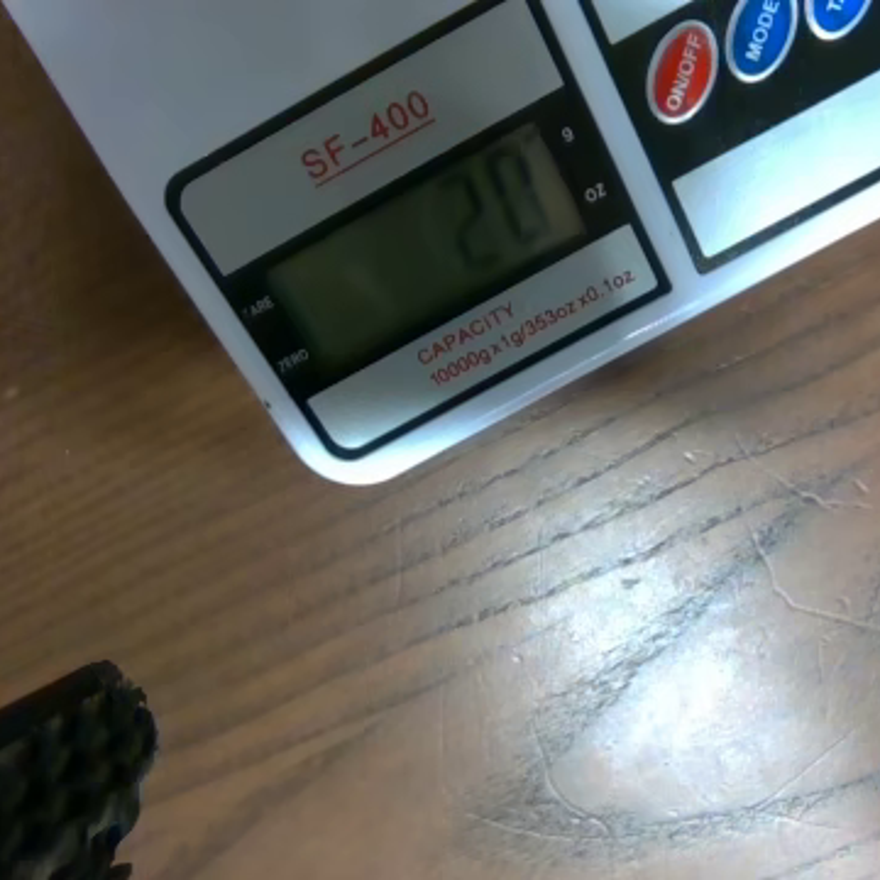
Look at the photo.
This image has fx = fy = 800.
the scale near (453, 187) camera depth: 13.2 centimetres
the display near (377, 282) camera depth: 13.6 centimetres
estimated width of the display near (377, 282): 2.1 centimetres
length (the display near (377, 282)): 5.2 centimetres
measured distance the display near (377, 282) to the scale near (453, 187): 2.1 centimetres
